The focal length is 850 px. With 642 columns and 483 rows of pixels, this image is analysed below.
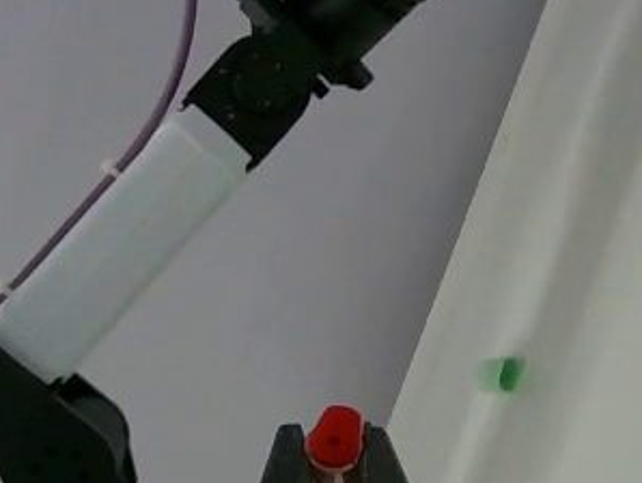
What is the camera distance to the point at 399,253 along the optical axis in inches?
32.58

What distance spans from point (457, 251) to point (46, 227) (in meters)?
0.38

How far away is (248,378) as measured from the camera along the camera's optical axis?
0.82m

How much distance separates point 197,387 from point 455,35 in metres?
0.42

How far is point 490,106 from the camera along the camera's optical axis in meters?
0.82

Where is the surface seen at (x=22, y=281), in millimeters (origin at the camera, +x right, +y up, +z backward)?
(-169, -23, -483)

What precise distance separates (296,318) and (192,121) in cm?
36.1

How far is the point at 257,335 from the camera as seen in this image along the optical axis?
82.0 centimetres

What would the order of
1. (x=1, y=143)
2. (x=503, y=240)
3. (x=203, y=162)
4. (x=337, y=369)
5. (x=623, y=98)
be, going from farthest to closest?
1. (x=337, y=369)
2. (x=1, y=143)
3. (x=503, y=240)
4. (x=623, y=98)
5. (x=203, y=162)

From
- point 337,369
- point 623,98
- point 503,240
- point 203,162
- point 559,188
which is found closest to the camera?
point 203,162

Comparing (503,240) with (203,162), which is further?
(503,240)

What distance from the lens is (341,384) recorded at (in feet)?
2.73

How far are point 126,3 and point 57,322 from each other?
39.2 cm

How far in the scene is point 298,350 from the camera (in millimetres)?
825

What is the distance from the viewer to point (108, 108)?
78.5 centimetres

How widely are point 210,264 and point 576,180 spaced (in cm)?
37.7

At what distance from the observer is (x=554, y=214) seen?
573mm

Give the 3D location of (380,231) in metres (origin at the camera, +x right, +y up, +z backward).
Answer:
(0.058, 0.008, -0.824)

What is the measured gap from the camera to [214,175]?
498mm

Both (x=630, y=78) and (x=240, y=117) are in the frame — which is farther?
(x=630, y=78)

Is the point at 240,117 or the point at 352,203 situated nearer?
the point at 240,117

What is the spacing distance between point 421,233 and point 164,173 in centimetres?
38.6

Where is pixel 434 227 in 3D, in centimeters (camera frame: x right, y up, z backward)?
(11.2, 1.2, -82.9)
